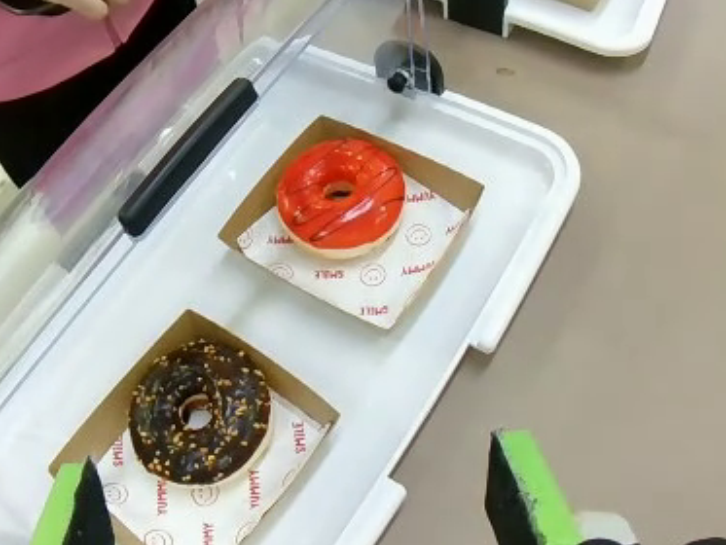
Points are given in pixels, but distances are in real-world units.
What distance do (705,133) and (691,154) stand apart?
30 mm

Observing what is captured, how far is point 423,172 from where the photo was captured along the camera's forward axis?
51.3cm

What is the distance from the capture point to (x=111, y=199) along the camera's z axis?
0.312m

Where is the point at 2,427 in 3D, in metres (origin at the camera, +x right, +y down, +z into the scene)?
(-0.257, 0.115, 0.455)

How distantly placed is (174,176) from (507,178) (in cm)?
28.7

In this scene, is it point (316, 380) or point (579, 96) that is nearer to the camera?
point (316, 380)

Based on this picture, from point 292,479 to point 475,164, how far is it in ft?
0.879

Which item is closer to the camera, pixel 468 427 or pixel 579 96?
pixel 468 427

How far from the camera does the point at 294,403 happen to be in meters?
0.442

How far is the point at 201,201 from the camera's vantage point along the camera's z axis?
0.537 metres

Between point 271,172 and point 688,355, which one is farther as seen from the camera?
point 271,172

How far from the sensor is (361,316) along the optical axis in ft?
1.552

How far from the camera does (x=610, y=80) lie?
1.863ft

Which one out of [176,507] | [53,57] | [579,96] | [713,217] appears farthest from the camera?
[53,57]

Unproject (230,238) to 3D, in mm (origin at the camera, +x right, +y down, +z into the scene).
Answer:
(-93, -24, 489)

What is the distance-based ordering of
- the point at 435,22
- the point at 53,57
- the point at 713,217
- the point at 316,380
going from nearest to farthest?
the point at 316,380 → the point at 713,217 → the point at 435,22 → the point at 53,57

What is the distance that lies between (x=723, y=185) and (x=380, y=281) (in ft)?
0.940

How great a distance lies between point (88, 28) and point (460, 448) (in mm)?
620

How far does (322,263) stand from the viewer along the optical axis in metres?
0.496

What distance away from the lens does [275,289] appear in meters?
0.493

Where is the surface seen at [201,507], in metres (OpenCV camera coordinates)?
(-0.099, 0.149, 0.420)

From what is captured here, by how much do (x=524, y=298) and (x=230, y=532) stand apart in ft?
0.813

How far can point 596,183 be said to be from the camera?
519mm
